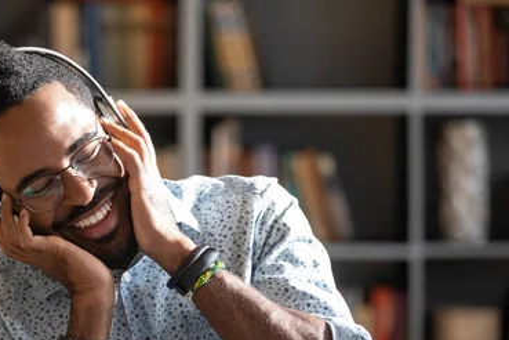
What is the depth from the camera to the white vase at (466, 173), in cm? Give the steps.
Opposite edges: (463, 119), (466, 242)
True size across the line of sight ≈ 35.8 cm
Apparent size = √((466 − 463)² + (242 − 119)²) = 123 px
Focal length ≈ 2000 px
Depth = focal length × true size ÷ apparent size = 2000 × 35.8 ÷ 123 = 582.1 cm
